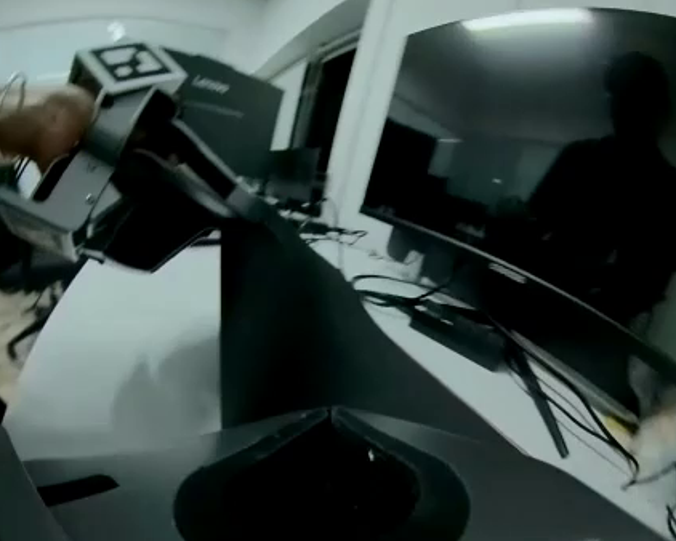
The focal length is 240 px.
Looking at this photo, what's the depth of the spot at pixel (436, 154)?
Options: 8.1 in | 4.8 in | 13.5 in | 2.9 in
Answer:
13.5 in
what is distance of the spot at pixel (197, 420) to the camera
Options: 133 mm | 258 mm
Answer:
133 mm
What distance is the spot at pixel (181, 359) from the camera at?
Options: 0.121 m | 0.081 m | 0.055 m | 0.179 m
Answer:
0.179 m
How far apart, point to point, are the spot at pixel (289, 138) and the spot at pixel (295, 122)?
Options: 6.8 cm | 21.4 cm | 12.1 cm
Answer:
12.1 cm
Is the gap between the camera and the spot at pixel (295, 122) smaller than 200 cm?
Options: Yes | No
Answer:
Yes
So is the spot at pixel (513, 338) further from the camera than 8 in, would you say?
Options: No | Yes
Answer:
Yes
